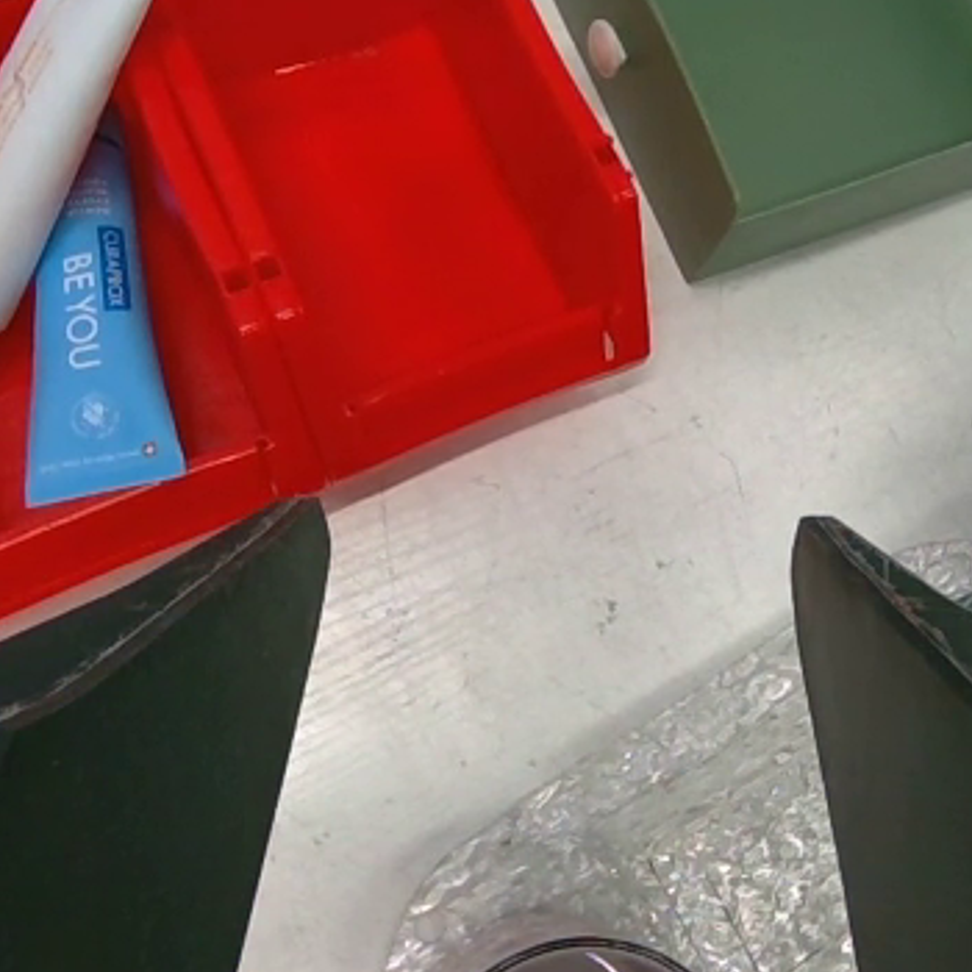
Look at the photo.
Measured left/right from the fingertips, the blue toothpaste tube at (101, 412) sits 0.146 m to the left.
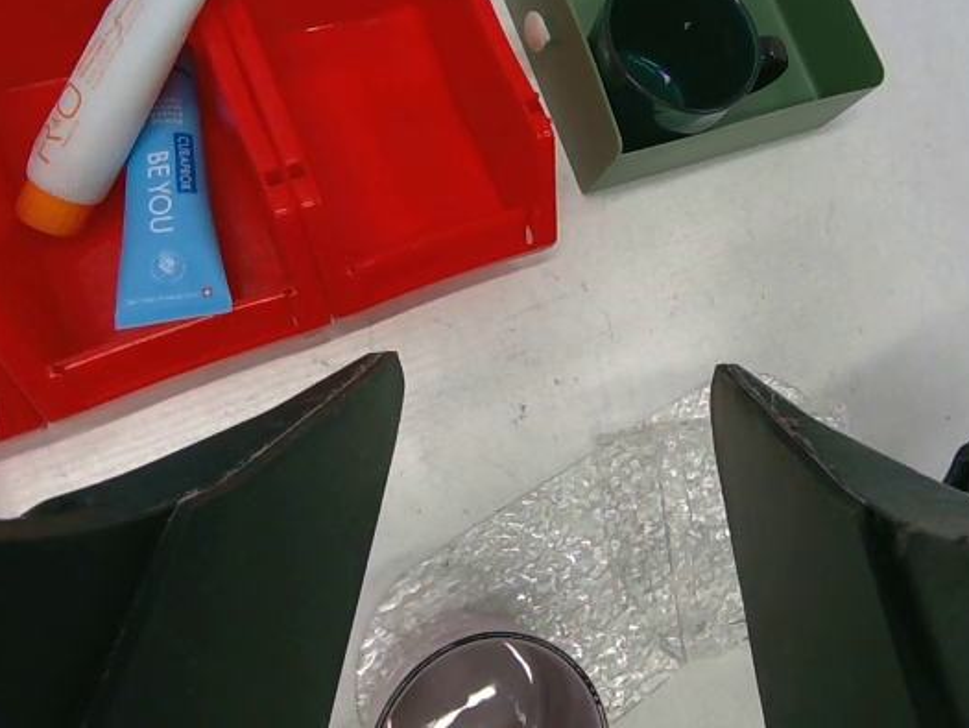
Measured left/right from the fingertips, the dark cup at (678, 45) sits 0.059 m to the right.
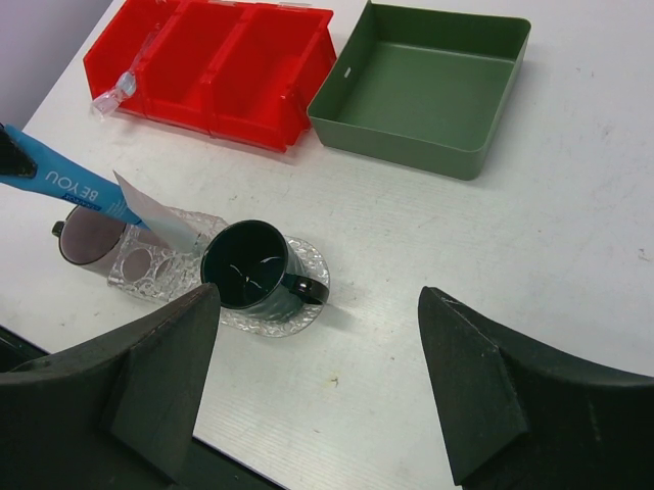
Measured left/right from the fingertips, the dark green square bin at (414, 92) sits 0.116 m to the right.
